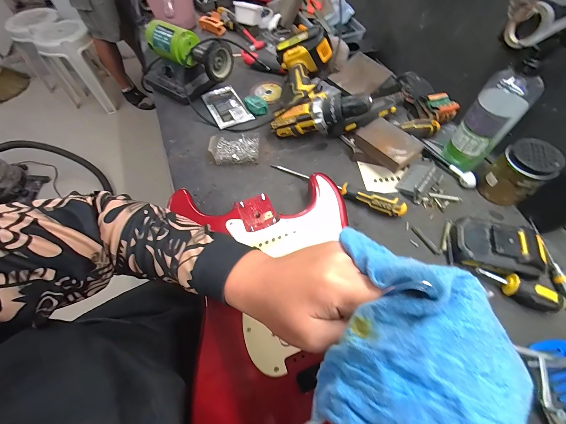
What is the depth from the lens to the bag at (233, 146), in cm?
49.9
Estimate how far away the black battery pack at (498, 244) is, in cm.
37.1
